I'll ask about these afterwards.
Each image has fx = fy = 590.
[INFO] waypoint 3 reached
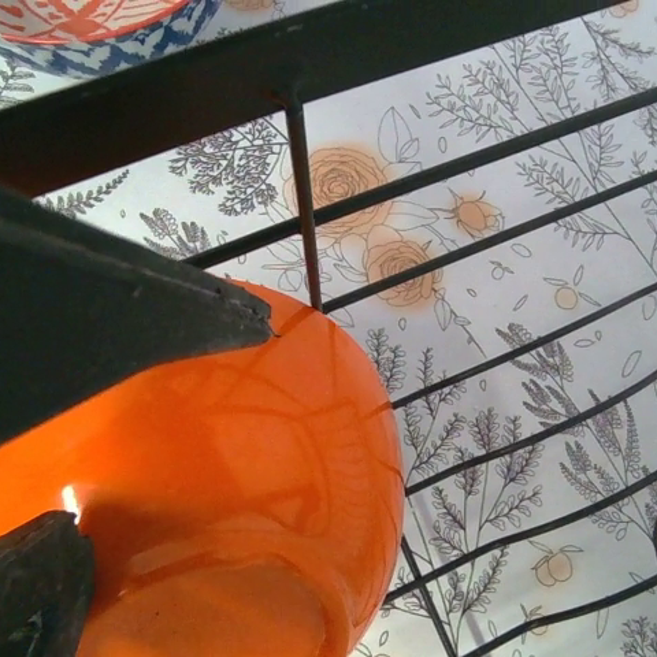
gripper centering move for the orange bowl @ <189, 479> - 1.2 in to the left; 0.2 in up.
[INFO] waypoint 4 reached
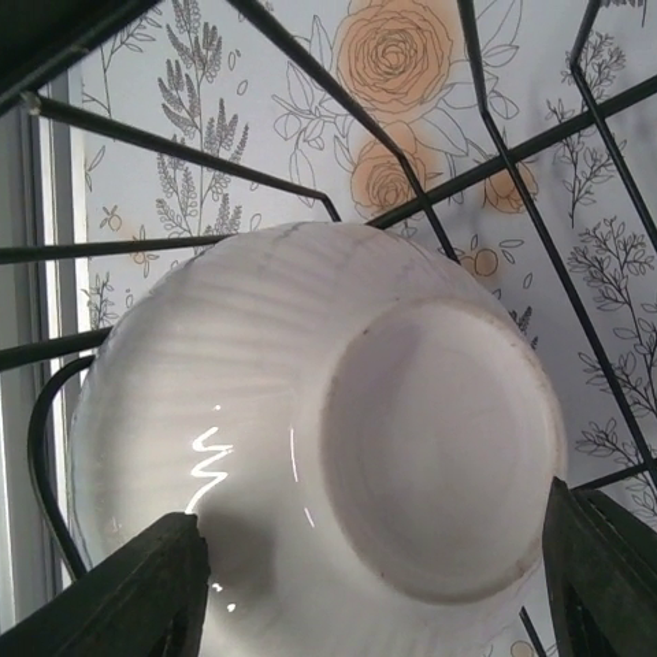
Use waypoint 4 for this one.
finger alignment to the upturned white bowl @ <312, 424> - 0.4 in to the left; 0.8 in up.
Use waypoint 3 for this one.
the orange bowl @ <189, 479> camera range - 4.0 in.
